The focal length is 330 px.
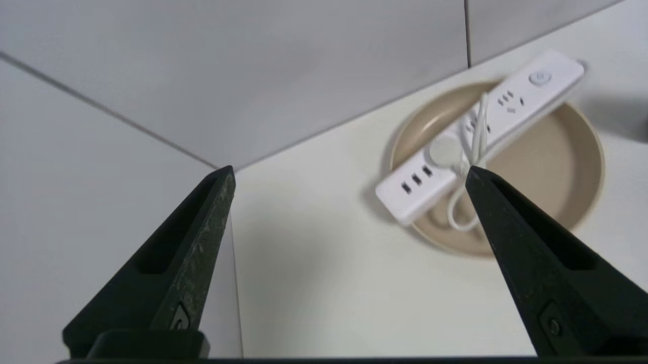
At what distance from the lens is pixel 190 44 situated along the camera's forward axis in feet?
1.052

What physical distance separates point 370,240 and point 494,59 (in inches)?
11.21

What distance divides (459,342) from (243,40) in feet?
1.258

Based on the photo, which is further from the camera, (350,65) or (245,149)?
(245,149)

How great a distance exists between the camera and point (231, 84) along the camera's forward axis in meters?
0.379

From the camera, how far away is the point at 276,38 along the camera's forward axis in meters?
0.336

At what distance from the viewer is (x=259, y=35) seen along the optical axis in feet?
1.078

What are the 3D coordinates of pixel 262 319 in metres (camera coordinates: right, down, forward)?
(-0.079, 0.190, 0.441)

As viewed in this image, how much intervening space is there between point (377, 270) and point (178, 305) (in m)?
0.350

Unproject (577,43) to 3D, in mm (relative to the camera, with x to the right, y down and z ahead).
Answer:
(305, -162, 384)

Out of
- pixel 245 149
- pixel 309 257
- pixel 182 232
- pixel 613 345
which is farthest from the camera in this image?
pixel 245 149

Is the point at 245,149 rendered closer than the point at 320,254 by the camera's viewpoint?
No

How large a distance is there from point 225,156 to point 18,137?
0.250 metres

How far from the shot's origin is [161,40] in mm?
310

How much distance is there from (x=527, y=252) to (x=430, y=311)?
1.015 ft

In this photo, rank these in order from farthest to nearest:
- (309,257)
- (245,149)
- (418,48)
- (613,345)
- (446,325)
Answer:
(245,149) → (309,257) → (418,48) → (446,325) → (613,345)

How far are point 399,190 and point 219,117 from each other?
24.6cm

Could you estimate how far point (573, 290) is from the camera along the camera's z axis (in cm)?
6.9

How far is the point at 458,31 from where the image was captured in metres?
0.380

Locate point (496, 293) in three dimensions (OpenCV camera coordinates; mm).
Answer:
(183, 120, 338)

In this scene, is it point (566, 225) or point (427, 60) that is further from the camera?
point (427, 60)

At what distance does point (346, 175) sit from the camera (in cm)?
45.8

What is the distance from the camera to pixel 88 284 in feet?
0.970
